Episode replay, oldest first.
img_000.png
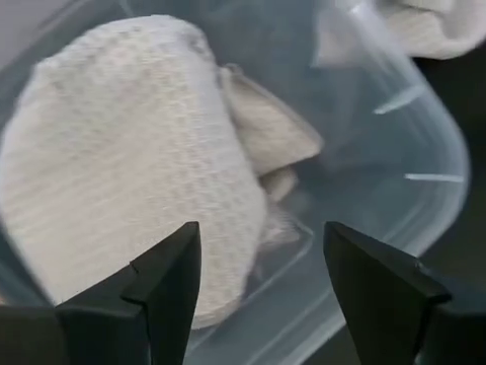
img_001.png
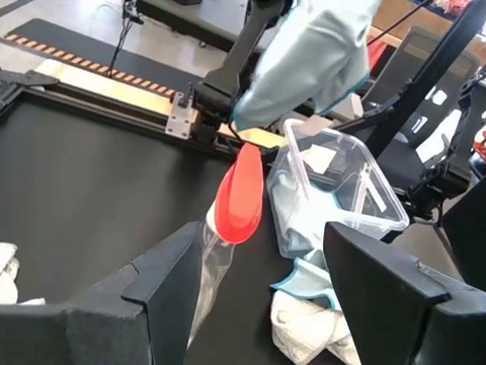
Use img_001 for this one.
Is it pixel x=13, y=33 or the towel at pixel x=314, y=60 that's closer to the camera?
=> The towel at pixel x=314, y=60
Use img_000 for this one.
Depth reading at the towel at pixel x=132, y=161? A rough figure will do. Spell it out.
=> Seventeen centimetres
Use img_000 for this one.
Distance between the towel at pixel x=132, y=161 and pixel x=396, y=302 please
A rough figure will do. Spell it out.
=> Fourteen centimetres
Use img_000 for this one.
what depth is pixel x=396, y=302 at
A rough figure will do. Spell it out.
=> Seven centimetres
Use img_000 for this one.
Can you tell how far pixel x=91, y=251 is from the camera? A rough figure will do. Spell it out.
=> Seventeen centimetres
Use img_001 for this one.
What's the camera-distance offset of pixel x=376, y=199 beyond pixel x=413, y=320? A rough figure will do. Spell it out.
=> Fifty-two centimetres
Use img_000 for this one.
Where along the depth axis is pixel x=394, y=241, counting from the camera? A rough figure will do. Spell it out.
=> Fourteen centimetres
